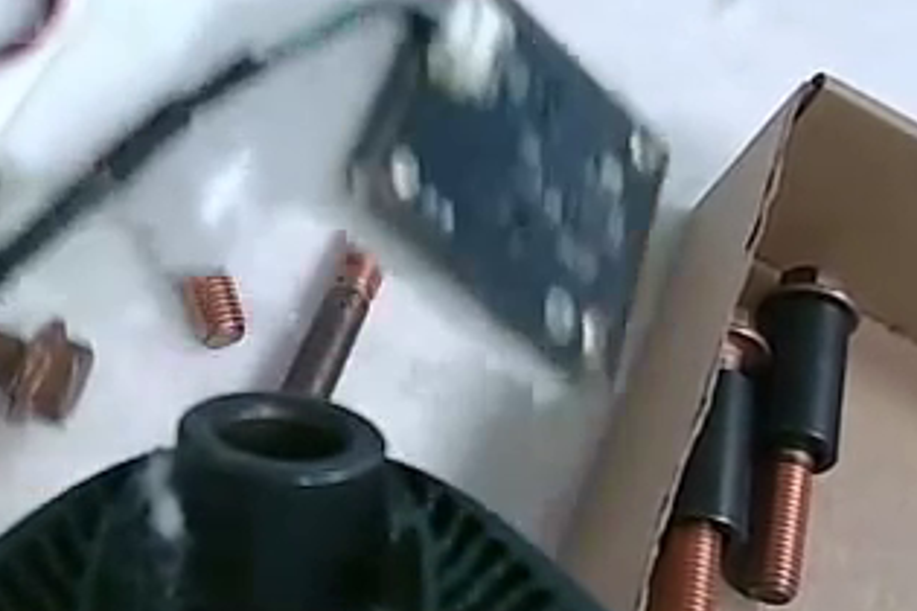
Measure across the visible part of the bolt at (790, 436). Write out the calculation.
Actual size ~ 1.5 cm
Endpoints: (760, 433), (838, 441)
Size in pixels = sqrt((838 - 760)**2 + (441 - 433)**2) = 78 px
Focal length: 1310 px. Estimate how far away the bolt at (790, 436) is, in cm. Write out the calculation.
Distance = focal length * actual size / size in pixels = 1310 * 1.5 / 78 = 25.2 cm
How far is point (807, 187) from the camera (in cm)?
28.5
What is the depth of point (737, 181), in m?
0.28
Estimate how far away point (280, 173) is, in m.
0.28
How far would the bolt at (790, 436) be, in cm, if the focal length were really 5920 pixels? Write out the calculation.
Distance = focal length * actual size / size in pixels = 5920 * 1.5 / 78 = 113.8 cm
